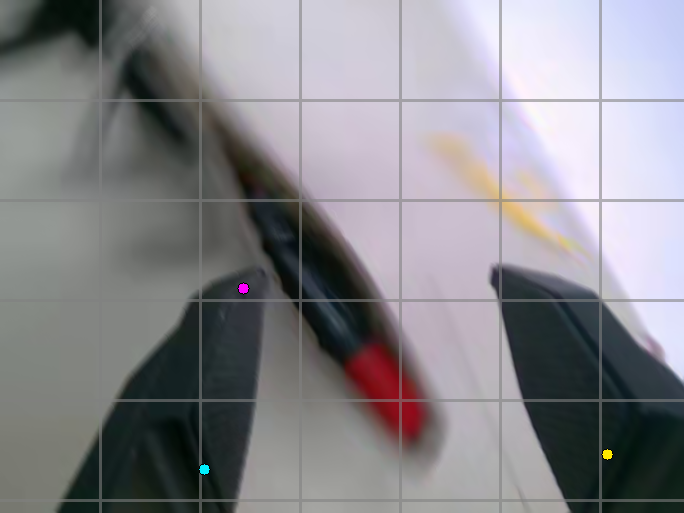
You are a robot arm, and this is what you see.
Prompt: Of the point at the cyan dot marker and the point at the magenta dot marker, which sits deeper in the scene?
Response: point at the magenta dot marker

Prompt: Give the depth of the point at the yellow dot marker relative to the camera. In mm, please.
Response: 62

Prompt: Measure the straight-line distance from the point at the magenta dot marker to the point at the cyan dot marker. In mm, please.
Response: 33

